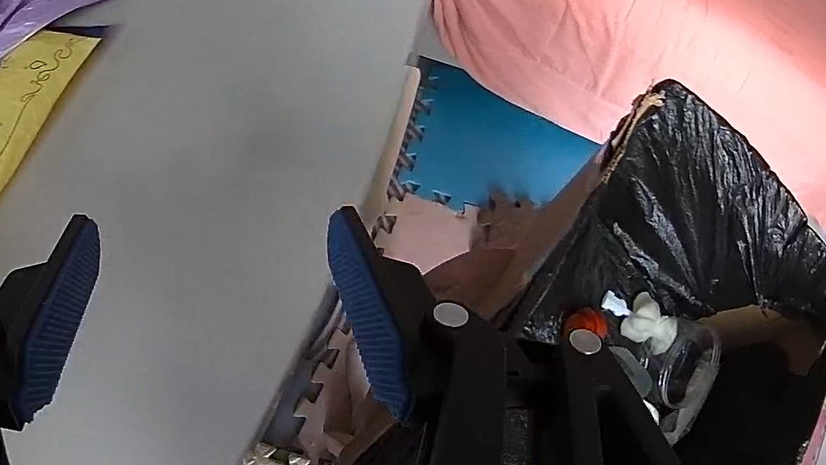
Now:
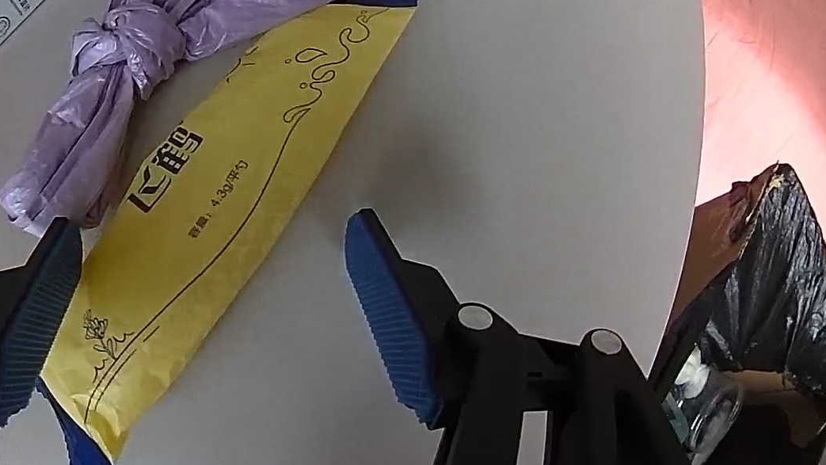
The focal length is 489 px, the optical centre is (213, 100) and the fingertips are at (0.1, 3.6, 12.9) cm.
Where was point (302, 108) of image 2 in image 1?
[31, 94]
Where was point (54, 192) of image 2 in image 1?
out of view
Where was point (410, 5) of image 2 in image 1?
[98, 36]
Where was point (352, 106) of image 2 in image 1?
[57, 94]
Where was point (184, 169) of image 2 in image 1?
out of view
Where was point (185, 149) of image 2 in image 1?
out of view
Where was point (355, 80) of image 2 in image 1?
[60, 79]
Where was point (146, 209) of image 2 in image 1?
out of view
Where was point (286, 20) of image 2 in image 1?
[26, 40]
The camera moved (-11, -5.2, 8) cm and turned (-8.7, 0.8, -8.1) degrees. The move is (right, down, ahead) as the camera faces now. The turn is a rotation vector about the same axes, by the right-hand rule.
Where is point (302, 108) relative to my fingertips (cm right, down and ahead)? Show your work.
In image 1: (31, 94)
Lens distortion: too large to triangulate
Depth by eye ≈ 12.4 cm
Right of the camera = (x - centre x) × depth / focal length = (302 - 213) × 12.4 / 489 = 2.3 cm
Down from the camera = (y - centre y) × depth / focal length = (108 - 100) × 12.4 / 489 = 0.2 cm
Offset = (right, down, depth) - fingertips = (2.3, 0.2, 12.4) - (0.1, 3.6, 12.9) = (2.2, -3.4, -0.5) cm
If I closed now, would that point be between the fingertips? no
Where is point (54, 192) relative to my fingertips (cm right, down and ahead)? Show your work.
In image 1: out of view, so can't triangulate
Depth by eye ≈ 11.9 cm
Right of the camera ≈ -4.1 cm
Down from the camera ≈ 2.3 cm
Offset = (right, down, depth) - fingertips = (-4.1, 2.3, 11.9) - (0.1, 3.6, 12.9) = (-4.2, -1.3, -1.0) cm
If I closed now, would that point be between the fingertips? maybe
